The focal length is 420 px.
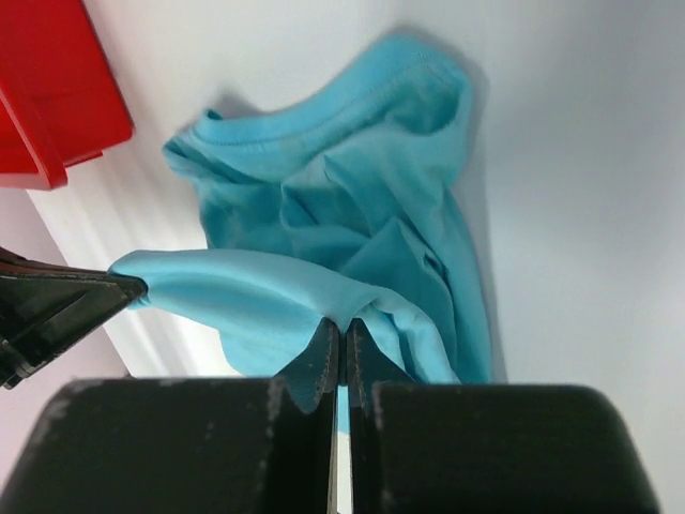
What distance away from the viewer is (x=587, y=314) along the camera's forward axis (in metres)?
0.194

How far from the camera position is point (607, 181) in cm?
16.4

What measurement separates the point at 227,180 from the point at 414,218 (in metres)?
0.132

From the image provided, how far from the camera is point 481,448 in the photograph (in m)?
0.034

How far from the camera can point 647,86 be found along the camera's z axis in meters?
0.143

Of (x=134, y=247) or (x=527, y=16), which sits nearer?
(x=527, y=16)

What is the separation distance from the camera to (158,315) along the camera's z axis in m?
0.542

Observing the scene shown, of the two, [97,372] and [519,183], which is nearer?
[519,183]

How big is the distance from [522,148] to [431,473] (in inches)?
6.86

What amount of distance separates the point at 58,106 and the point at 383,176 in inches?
9.61

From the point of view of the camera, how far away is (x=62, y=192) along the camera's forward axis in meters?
0.522

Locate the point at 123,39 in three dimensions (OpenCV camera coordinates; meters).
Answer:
(-0.163, -0.175, 0.305)

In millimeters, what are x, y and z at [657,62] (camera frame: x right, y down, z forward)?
(107, -72, 139)

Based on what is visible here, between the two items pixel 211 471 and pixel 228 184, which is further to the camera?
pixel 228 184

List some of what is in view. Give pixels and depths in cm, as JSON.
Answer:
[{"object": "turquoise t-shirt", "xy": [353, 214], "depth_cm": 22.4}]

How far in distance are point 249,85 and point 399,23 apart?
0.357 feet

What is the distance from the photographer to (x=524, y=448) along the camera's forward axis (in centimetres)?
3.4

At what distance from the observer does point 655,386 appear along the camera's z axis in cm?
19.2
